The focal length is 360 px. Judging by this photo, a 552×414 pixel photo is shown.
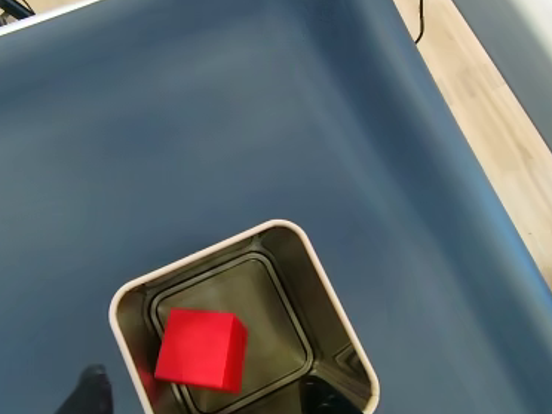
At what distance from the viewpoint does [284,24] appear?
0.906 ft

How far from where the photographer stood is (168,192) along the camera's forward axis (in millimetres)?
240

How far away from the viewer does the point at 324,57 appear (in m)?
0.277

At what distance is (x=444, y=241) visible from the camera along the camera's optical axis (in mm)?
258

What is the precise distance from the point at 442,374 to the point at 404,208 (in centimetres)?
11.1

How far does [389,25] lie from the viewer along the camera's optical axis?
0.923 ft

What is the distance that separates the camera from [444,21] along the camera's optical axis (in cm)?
119.5

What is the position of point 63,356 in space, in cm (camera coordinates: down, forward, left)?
(9.5, 20.9, 13.4)

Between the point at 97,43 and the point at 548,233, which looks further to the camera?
the point at 548,233

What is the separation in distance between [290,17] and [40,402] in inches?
12.13

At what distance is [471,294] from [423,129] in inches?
4.49

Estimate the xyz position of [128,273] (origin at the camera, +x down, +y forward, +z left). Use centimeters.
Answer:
(4.4, 22.5, 9.6)

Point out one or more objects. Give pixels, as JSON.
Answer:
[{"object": "container", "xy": [202, 257]}, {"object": "red cube", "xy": [202, 347]}]

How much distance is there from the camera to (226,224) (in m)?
0.241

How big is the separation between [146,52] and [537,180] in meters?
1.247

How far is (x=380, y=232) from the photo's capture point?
256 mm

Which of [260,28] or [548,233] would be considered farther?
[548,233]
